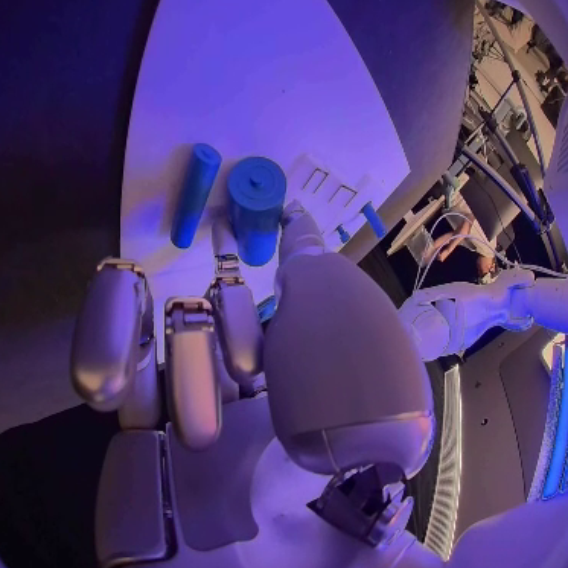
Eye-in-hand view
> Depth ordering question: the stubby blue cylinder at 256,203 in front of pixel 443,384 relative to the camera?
Yes.
